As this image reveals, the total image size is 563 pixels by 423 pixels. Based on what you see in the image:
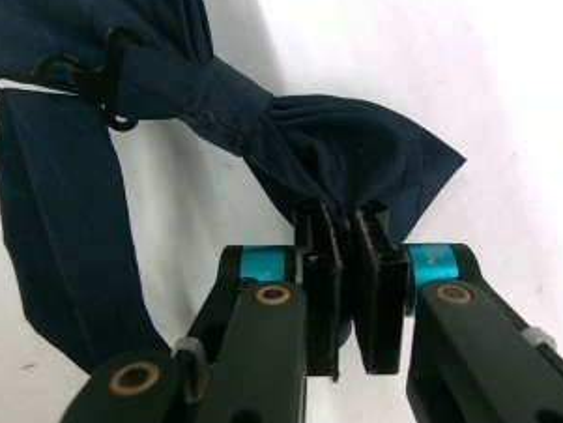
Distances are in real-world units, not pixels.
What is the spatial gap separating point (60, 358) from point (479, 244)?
0.450 ft

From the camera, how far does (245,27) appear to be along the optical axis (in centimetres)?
12.3

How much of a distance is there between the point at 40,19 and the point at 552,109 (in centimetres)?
14.2

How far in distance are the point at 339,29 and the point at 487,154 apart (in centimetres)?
5.9

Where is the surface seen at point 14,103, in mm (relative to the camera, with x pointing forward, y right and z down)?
(89, -58, -23)

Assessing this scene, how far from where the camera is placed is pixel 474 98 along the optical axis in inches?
4.80

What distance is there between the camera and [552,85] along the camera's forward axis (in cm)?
12.1

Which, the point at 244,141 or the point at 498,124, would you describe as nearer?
the point at 244,141

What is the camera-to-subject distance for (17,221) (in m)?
0.091

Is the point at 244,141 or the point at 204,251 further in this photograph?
the point at 204,251

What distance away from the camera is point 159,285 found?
0.128 metres

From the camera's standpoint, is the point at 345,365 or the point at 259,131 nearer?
the point at 259,131

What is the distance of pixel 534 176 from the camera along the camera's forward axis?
12.3 centimetres

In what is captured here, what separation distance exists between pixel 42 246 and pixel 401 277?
76 millimetres

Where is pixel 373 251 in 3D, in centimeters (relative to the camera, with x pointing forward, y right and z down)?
(7.9, 1.8, 0.8)

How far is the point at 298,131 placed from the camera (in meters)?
0.097

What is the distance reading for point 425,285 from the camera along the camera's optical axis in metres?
0.072

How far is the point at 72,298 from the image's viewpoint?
0.089 m

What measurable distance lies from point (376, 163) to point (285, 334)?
0.049m

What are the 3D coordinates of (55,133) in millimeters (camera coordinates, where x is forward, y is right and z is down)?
(92, -50, -17)

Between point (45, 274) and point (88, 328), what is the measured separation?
0.050 ft
